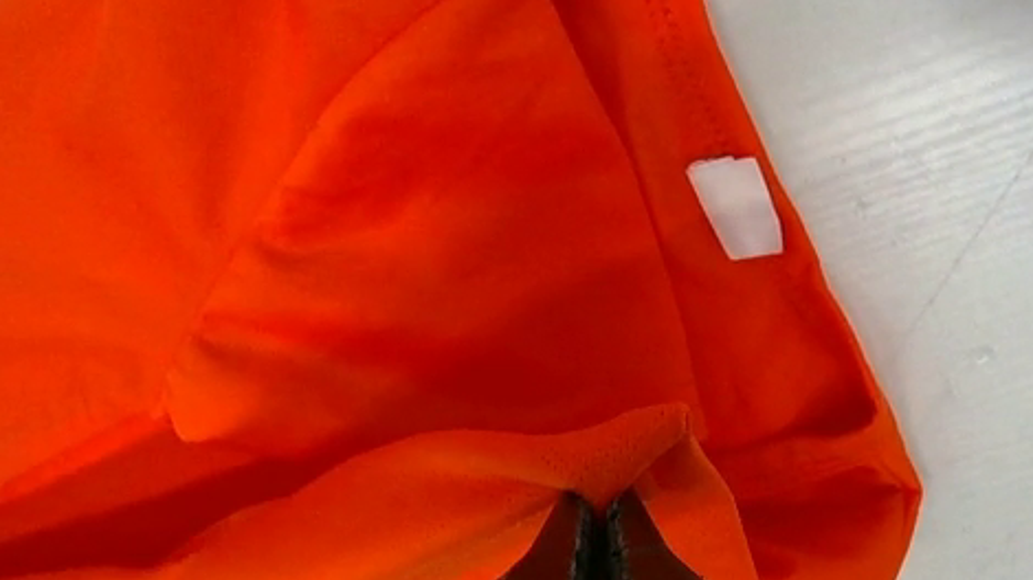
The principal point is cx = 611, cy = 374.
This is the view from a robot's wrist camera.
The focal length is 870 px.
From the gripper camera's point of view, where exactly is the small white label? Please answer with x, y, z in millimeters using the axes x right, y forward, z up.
[30, 216, 46]
